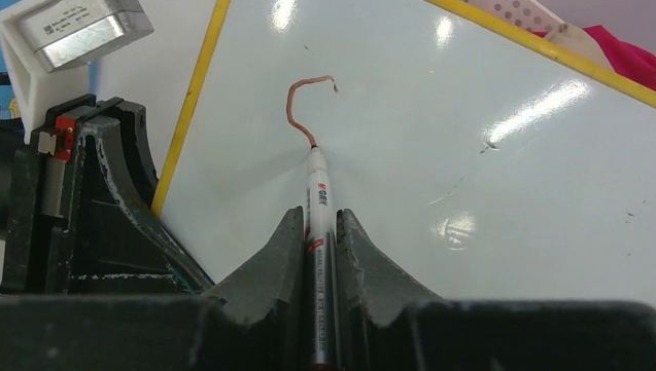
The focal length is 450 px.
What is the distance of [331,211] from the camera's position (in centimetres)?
14.8

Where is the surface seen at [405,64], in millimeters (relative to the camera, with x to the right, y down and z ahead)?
(33, -53, 191)

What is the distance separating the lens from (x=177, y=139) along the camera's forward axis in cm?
22.5

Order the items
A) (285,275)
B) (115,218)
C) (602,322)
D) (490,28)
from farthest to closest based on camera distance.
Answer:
(115,218) > (490,28) > (285,275) > (602,322)

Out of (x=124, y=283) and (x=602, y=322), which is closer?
(x=602, y=322)

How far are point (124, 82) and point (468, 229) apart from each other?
344 millimetres

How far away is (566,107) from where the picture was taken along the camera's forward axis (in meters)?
0.183

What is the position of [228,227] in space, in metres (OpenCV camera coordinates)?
(-0.054, 0.022, 0.240)

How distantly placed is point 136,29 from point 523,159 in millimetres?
176

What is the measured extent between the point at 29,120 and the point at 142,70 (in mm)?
258

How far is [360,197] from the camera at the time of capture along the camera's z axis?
217 millimetres

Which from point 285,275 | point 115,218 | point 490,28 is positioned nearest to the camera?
point 285,275

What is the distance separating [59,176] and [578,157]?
0.734 ft

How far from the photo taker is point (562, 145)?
0.619 ft

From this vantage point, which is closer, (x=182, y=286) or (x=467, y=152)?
(x=467, y=152)

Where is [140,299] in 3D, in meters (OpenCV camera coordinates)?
(-0.015, 0.009, 0.036)

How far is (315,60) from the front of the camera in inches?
7.81

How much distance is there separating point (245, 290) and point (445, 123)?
0.140 metres

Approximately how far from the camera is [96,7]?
173 millimetres

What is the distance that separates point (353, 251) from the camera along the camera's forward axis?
0.104 metres

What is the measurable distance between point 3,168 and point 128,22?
0.089m

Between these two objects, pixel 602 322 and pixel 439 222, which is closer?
pixel 602 322

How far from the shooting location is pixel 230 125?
21.9 cm
